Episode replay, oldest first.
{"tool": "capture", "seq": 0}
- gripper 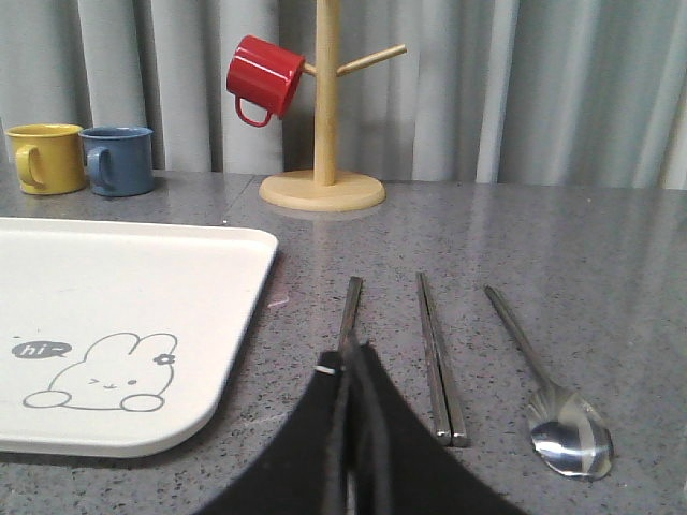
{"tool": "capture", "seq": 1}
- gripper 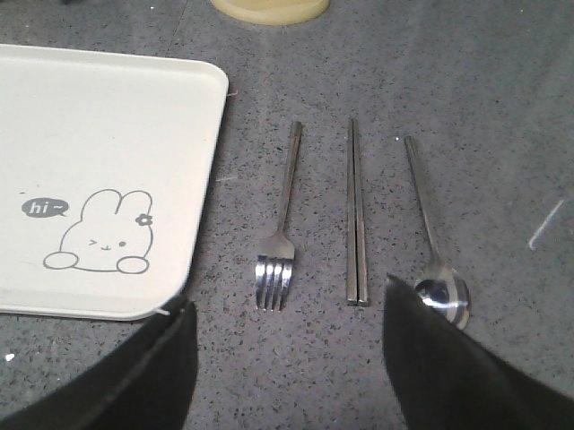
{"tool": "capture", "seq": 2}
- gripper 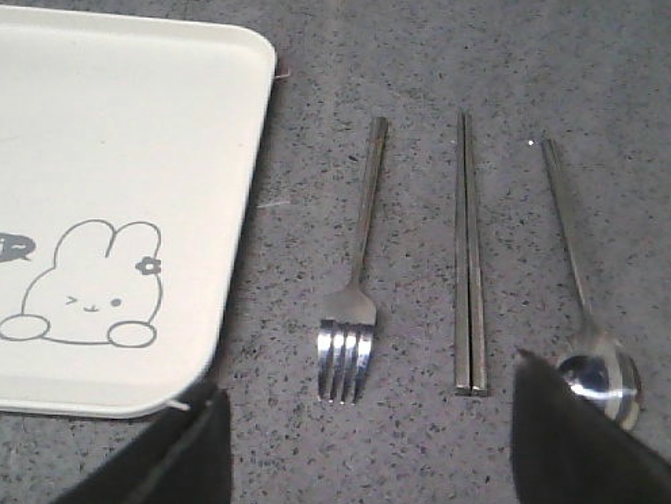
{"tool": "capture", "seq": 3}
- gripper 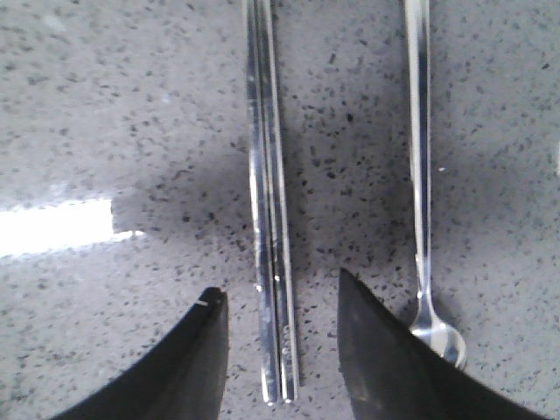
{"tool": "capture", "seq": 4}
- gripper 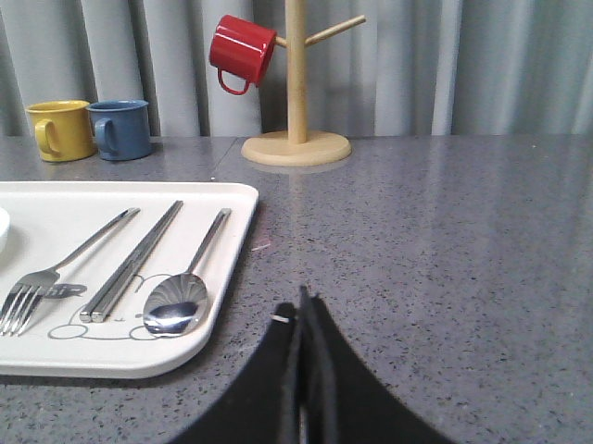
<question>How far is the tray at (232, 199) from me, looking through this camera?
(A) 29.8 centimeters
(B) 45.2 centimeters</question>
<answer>(B) 45.2 centimeters</answer>
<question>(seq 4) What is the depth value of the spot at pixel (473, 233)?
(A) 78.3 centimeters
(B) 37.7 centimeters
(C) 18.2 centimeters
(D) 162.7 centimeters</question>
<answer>(B) 37.7 centimeters</answer>
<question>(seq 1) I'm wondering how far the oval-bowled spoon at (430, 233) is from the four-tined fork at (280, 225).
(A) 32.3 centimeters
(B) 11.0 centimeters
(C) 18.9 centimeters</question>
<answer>(B) 11.0 centimeters</answer>
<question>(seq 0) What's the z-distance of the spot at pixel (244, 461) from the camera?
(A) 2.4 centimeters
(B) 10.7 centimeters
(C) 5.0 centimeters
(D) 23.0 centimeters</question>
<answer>(D) 23.0 centimeters</answer>
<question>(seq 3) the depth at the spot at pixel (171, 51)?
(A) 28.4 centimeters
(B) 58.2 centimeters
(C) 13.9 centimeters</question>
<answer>(C) 13.9 centimeters</answer>
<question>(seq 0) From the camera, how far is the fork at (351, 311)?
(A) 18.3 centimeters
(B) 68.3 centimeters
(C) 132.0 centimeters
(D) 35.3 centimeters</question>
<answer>(D) 35.3 centimeters</answer>
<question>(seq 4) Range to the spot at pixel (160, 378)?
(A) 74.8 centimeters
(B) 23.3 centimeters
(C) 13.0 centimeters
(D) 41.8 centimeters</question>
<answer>(B) 23.3 centimeters</answer>
